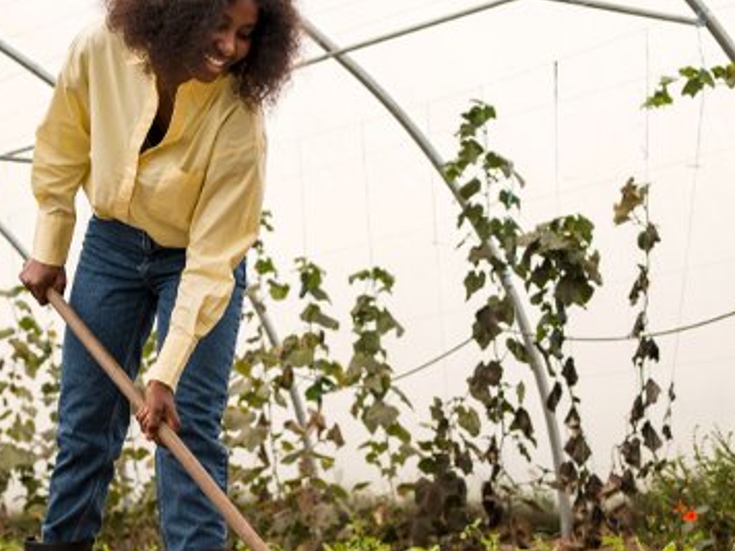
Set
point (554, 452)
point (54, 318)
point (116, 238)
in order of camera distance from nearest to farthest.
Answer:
point (116, 238) < point (554, 452) < point (54, 318)

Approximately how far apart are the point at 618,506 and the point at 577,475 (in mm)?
215

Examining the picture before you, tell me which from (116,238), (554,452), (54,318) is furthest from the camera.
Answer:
(54,318)

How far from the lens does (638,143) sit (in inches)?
273

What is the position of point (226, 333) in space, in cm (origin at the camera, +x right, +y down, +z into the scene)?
(-28, 12, 319)

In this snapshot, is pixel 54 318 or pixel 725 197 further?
pixel 54 318

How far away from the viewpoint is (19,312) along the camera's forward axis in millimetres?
10554

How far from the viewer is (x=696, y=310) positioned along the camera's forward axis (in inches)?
270

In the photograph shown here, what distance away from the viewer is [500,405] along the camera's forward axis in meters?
6.98

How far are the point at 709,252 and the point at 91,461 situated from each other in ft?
13.3

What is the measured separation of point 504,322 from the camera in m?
6.93

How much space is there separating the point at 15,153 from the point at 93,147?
20.6 ft

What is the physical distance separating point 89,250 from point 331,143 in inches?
195

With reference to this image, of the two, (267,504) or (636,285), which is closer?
(636,285)

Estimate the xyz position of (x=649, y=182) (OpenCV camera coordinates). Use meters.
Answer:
(1.21, -0.40, 6.76)

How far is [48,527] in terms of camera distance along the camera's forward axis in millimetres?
3383

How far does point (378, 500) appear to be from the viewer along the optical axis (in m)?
7.77

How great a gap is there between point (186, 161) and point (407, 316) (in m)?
5.04

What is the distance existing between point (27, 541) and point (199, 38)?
3.89ft

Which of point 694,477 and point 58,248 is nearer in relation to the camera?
point 58,248

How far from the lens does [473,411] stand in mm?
7151

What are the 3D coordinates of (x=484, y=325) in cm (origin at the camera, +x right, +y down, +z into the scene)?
(50, 21, 680)

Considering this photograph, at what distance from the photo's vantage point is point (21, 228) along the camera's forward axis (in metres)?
10.00
